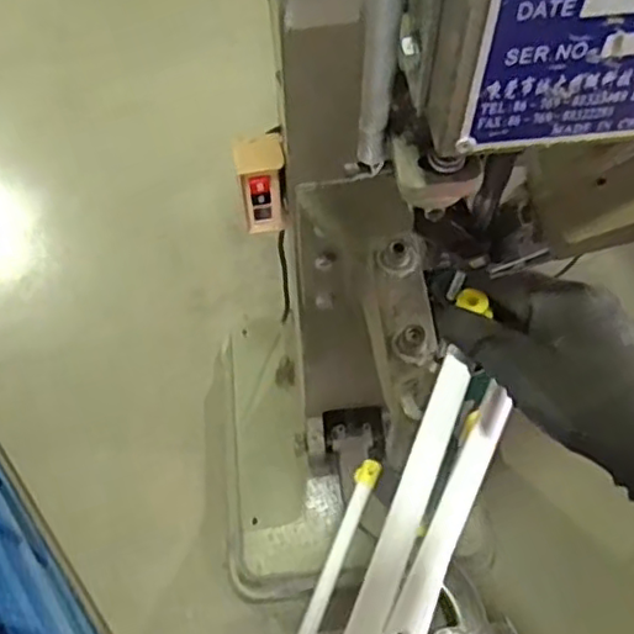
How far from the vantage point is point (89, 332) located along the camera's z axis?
1.626 meters

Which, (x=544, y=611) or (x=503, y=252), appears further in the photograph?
(x=544, y=611)

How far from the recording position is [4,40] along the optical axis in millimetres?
2165

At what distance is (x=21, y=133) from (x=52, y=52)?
293 millimetres

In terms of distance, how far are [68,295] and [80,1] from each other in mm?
1034

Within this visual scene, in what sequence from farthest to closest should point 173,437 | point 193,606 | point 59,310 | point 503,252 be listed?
point 59,310
point 173,437
point 193,606
point 503,252

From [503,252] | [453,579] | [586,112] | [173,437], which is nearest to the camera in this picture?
[586,112]

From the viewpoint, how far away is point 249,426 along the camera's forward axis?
4.622 ft

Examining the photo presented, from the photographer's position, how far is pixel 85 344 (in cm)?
162.8

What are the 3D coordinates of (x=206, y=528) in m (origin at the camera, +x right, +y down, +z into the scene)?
(-0.209, 0.399, 1.382)

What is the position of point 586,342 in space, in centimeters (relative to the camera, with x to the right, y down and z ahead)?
(12.4, 1.2, 33.9)

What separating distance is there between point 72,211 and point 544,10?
1.843 m

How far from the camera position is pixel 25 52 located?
7.052ft

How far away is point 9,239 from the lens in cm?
178.8

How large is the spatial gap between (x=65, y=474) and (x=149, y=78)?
1.140 metres

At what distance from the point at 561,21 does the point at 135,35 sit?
2.154 meters

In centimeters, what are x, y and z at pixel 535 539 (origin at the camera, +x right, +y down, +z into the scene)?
(40.2, 40.9, 135.2)

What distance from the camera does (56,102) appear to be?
81.71 inches

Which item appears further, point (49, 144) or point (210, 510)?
point (49, 144)

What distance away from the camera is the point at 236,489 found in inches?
53.26

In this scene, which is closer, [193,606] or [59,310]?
[193,606]

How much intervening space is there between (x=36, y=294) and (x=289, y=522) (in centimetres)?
81.3

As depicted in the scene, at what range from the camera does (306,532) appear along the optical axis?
1.297m
